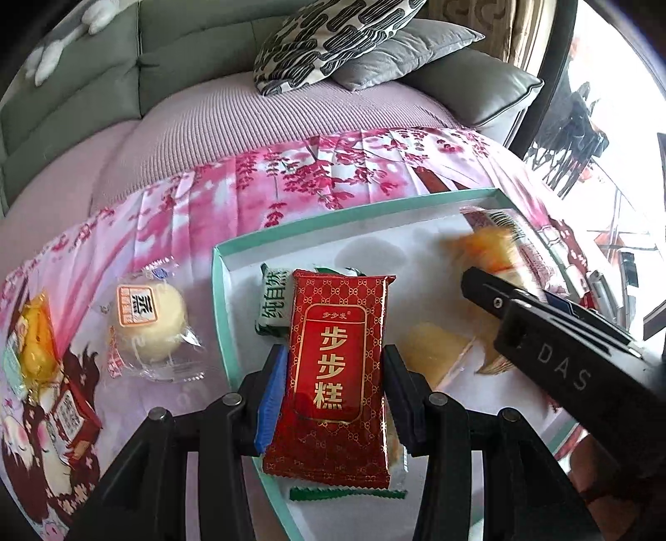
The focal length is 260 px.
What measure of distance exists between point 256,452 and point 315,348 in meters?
0.061

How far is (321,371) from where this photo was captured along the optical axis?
0.372 feet

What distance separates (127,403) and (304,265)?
0.581 ft

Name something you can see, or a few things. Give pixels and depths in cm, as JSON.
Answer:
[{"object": "teal-rimmed tray", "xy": [316, 227], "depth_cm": 18.9}, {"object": "pink cloth", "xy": [258, 196], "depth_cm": 23.4}, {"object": "red cake packet", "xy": [337, 366], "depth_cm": 11.4}]

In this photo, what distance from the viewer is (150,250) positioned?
0.197 meters

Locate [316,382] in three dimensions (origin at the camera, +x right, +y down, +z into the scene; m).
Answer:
(-0.007, 0.044, 0.111)

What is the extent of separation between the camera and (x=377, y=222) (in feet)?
0.681

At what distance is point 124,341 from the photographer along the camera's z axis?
0.109 m

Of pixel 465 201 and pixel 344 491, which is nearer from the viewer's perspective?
pixel 344 491

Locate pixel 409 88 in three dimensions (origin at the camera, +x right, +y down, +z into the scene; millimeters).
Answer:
(176, -450, 433)

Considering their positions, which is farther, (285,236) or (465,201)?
(465,201)

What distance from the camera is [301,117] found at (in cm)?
32.8

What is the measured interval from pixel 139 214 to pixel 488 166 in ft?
1.547

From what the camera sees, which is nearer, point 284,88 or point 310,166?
point 310,166

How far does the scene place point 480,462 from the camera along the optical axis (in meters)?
0.121

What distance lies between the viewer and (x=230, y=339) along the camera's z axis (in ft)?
0.474

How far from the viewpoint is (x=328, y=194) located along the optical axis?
238 mm

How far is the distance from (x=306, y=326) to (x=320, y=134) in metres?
0.298
